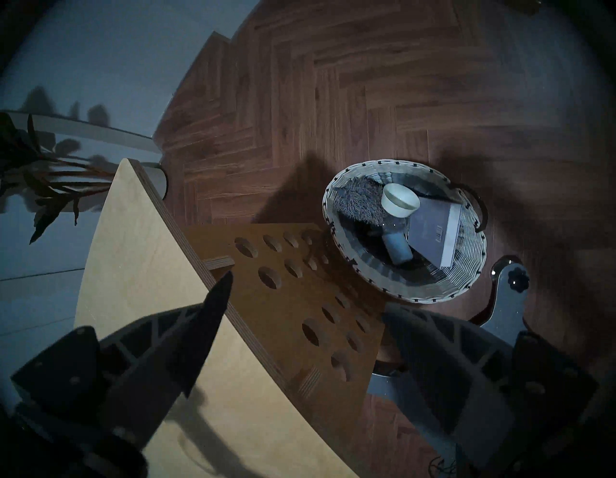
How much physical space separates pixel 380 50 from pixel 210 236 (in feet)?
3.15

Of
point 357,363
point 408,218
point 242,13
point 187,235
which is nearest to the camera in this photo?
point 187,235

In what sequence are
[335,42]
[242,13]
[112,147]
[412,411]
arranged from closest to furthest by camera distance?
[412,411] → [335,42] → [242,13] → [112,147]

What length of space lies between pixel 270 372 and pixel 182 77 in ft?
5.61

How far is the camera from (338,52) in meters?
0.89

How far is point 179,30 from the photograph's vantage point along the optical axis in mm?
1043

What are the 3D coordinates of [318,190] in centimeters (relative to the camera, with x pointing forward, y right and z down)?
(96.5, 5.6, -20.2)

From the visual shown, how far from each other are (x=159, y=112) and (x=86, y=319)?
56.57 inches

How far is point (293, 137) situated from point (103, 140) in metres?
1.04

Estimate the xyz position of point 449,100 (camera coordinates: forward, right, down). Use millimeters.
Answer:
(743, 516, -496)

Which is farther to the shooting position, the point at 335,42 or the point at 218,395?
the point at 335,42

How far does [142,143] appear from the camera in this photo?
1324 mm

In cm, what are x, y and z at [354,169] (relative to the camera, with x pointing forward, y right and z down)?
(59.3, 12.8, -17.9)

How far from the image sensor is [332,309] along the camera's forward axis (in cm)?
57.3

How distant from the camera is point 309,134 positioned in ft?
3.16

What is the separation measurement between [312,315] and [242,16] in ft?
4.94

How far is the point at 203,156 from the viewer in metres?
1.23

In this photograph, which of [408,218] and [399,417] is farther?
[399,417]

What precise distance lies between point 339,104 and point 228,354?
962mm

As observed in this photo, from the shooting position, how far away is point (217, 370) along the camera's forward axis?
0.827ft

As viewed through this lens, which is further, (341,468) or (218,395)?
(218,395)

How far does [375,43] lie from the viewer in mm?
822

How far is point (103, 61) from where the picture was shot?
88.4 cm
